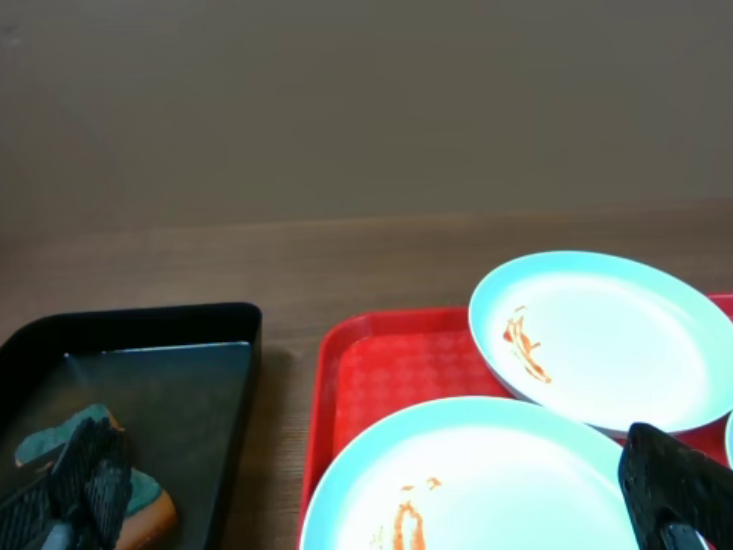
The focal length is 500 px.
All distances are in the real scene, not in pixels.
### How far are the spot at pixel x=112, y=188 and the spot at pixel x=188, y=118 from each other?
134 mm or so.

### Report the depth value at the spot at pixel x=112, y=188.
Roughly 593 mm from the viewpoint.

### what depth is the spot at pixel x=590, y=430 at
That's 278 mm.

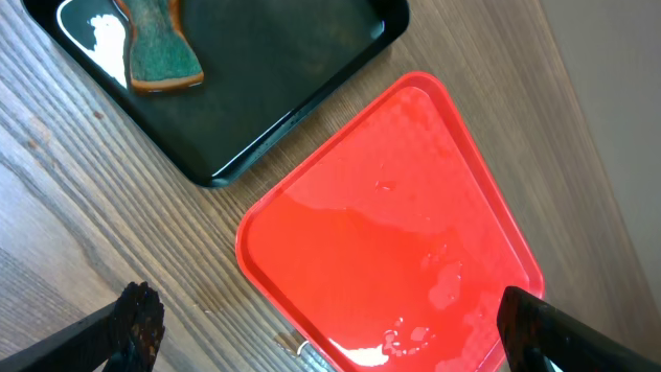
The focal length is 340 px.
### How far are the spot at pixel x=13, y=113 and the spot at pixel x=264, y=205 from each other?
198 mm or so.

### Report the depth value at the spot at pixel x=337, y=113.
Roughly 354 mm from the viewpoint.

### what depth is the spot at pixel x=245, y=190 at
That's 319 mm.

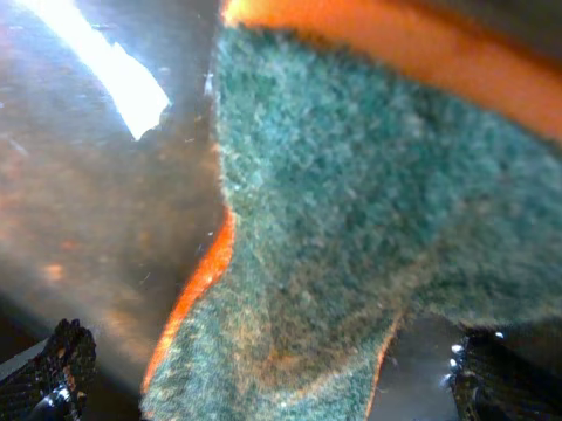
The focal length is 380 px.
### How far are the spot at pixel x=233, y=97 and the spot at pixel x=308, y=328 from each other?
52 mm or so.

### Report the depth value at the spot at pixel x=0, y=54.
Roughly 72 mm from the viewpoint.

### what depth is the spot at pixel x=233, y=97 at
That's 66 mm.

